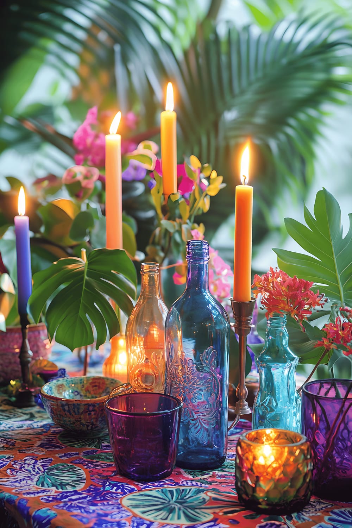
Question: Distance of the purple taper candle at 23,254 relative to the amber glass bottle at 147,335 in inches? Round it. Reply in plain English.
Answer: Close to 12 in.

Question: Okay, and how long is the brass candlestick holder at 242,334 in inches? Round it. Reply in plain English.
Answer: 7 in end to end.

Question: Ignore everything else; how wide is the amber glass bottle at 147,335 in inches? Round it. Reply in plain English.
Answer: About 2 in, judging by the image.

